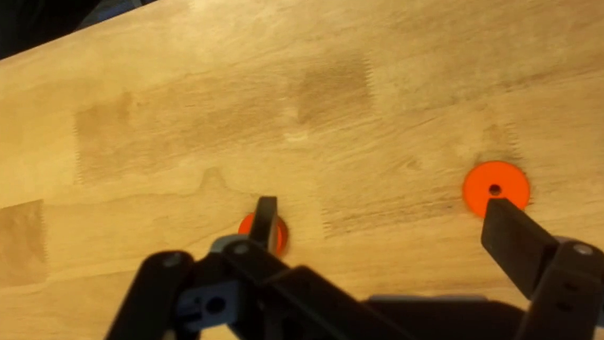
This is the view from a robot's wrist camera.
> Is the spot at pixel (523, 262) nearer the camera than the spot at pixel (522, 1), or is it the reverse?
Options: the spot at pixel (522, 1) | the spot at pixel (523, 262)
the spot at pixel (523, 262)
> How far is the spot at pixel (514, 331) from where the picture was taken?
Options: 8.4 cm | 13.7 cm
8.4 cm
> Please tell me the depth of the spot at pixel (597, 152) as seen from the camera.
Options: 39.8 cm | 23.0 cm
23.0 cm
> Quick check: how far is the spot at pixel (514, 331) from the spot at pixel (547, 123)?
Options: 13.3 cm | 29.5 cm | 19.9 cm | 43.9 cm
19.9 cm
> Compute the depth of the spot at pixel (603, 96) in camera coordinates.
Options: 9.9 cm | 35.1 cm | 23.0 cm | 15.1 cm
23.0 cm
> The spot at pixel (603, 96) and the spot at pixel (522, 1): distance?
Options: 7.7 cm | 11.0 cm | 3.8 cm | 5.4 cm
7.7 cm
